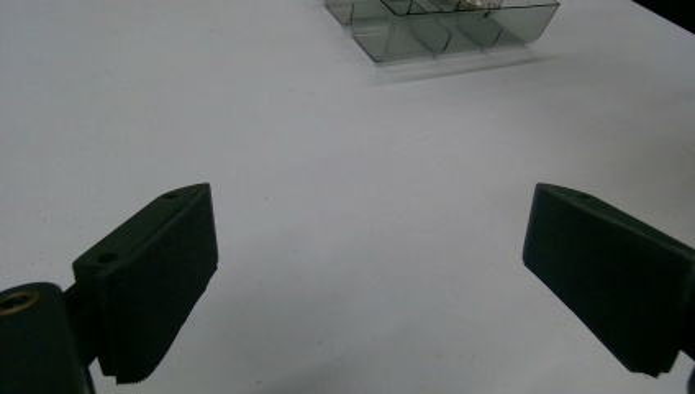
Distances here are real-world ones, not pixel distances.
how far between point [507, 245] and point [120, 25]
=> 0.306 m
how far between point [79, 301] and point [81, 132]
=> 0.176 m
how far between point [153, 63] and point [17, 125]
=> 0.086 m
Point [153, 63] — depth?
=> 0.241 m
